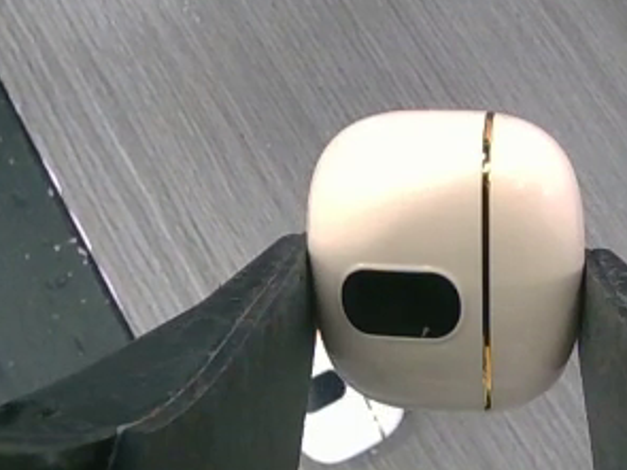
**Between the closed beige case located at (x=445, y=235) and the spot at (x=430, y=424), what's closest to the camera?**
The closed beige case located at (x=445, y=235).

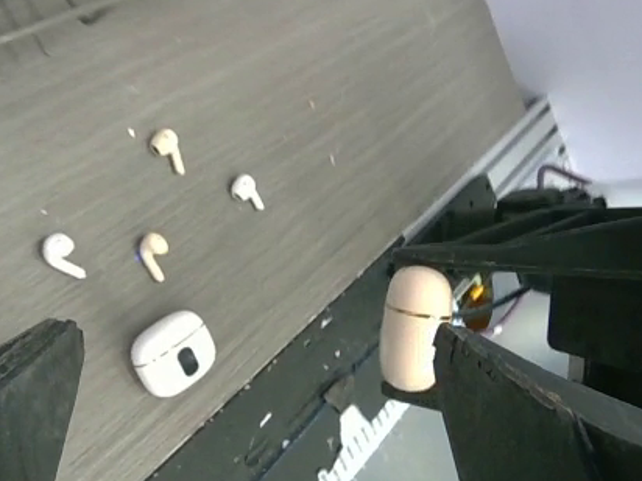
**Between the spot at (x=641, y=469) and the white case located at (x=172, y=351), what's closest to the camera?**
The spot at (x=641, y=469).

